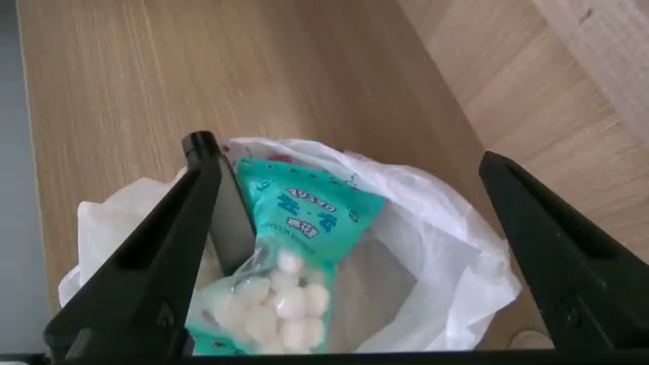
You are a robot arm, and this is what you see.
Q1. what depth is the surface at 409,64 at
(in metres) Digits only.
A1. 0.429

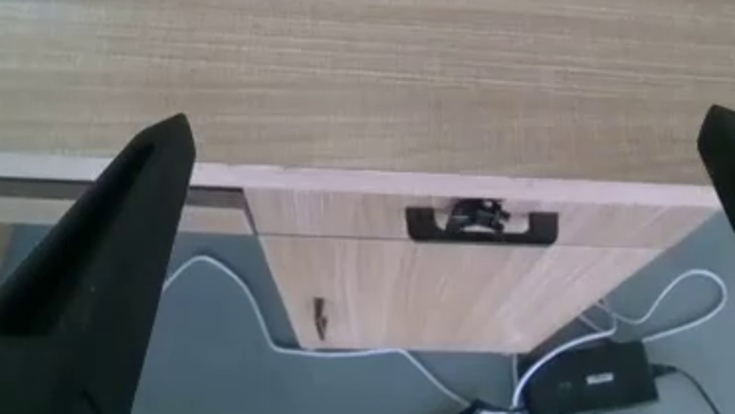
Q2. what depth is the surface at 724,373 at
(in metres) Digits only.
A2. 1.016

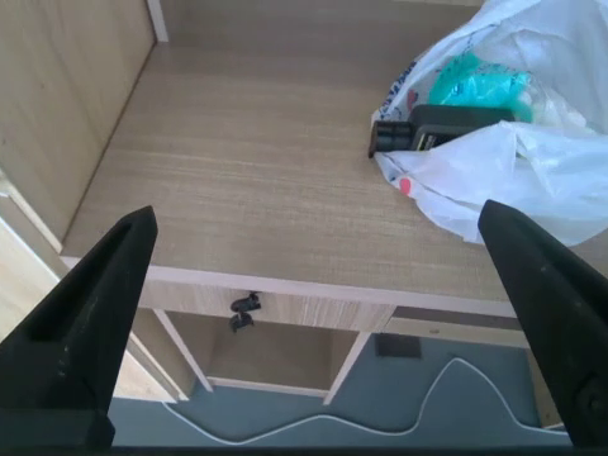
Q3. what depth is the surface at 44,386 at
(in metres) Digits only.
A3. 0.069

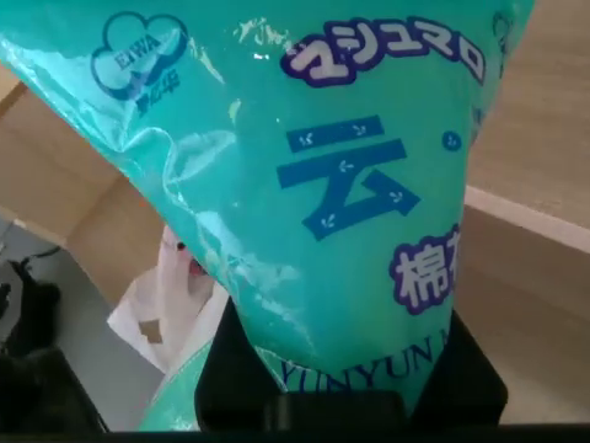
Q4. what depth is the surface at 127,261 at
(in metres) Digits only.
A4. 0.732

